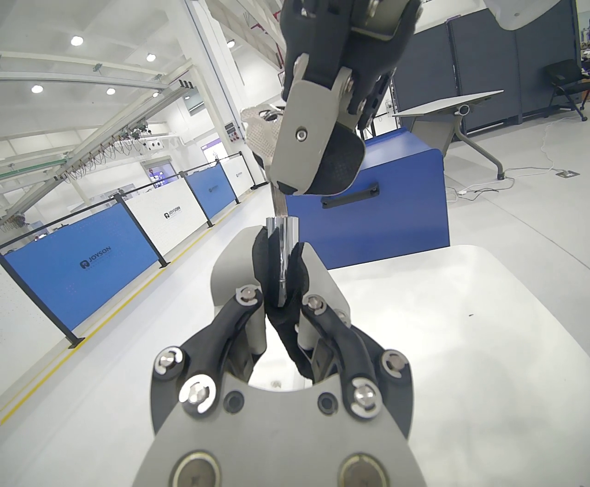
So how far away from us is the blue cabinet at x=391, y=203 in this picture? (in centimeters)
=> 52.8 centimeters.
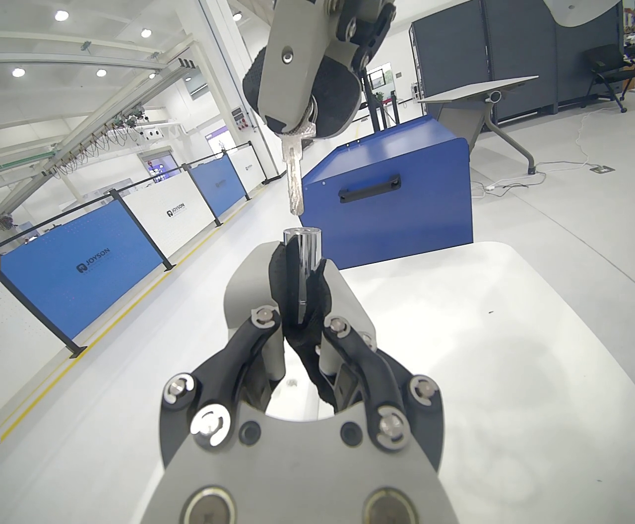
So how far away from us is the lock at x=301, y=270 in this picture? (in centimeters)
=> 12.0 centimeters.
